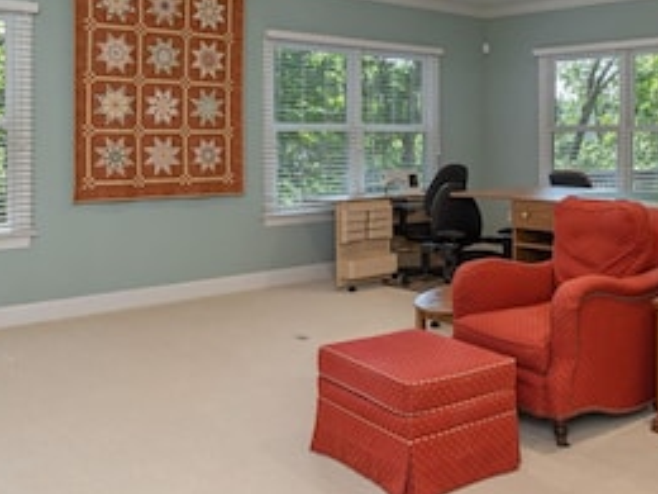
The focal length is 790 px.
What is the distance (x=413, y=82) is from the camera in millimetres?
7326

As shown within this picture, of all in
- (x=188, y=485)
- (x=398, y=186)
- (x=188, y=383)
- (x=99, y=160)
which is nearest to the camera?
(x=188, y=485)

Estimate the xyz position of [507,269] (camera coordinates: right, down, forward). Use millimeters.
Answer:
(807, 102, 3502)

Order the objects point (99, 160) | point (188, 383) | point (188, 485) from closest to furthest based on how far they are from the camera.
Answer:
point (188, 485) < point (188, 383) < point (99, 160)

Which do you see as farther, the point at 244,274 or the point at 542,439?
the point at 244,274

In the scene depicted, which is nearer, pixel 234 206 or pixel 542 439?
pixel 542 439

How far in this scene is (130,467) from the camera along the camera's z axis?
319cm

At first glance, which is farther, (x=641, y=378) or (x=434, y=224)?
(x=434, y=224)

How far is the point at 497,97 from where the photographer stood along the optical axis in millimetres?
7667

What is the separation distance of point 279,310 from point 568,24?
12.2 feet

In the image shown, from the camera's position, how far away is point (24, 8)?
209 inches

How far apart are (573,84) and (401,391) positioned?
5194 millimetres

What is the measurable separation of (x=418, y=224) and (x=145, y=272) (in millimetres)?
2133

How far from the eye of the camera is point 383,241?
6.59 metres

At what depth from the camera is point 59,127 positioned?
5.57m

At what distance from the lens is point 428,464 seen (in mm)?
2678

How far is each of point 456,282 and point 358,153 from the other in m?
3.66

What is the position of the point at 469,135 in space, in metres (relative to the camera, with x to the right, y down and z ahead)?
(1.41, -1.12, 7.74)

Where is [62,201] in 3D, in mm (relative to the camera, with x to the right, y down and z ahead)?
(-1694, -335, 5658)

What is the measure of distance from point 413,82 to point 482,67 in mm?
896

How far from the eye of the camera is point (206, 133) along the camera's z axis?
6094 mm

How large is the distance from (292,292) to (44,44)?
2441 millimetres

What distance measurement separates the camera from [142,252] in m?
6.02
